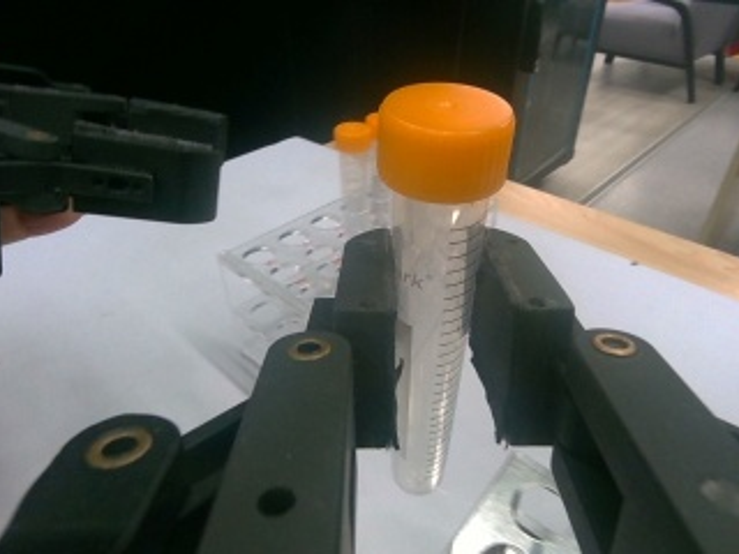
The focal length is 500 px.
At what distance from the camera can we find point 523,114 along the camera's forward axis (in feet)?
4.995

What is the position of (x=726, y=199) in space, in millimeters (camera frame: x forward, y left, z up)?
(1346, -1001, 217)

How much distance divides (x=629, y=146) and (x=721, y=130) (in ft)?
2.007

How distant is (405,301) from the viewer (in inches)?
3.29

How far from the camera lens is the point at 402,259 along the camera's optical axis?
0.078 metres

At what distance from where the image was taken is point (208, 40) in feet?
3.305

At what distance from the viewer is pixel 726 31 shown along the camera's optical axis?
9.678 feet

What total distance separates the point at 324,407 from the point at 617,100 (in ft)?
10.955

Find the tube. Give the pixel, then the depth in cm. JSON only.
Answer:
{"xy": [442, 231], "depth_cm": 7.2}

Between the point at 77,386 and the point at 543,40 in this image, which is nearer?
the point at 77,386

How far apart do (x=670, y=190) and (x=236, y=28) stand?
1.743 meters

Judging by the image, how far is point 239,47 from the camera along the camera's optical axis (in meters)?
1.062

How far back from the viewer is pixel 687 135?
2.435 m

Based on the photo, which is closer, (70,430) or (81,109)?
(81,109)

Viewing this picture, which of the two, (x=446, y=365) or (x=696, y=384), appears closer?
(x=446, y=365)

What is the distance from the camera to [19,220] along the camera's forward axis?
190 mm

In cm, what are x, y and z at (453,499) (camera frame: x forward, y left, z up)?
(23.3, -4.0, -10.4)

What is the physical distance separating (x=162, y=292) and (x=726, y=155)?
2.641 meters
